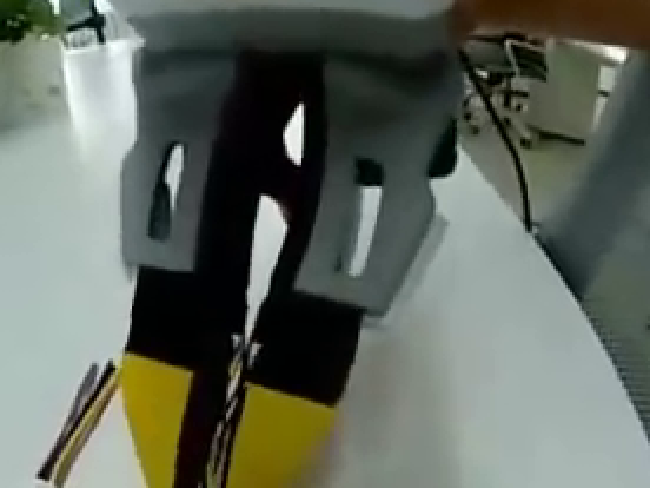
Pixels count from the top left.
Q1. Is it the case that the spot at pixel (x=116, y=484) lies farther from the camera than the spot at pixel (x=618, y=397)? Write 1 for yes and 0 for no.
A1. 0

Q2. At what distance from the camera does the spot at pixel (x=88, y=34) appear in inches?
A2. roughly 77.7 in

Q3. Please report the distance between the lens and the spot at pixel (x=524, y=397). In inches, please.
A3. roughly 7.1 in

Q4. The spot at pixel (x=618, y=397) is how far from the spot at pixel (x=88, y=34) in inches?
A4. roughly 93.5 in

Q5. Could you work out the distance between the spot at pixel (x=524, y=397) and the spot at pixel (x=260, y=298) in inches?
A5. roughly 4.9 in

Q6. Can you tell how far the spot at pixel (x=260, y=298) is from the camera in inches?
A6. roughly 9.0 in

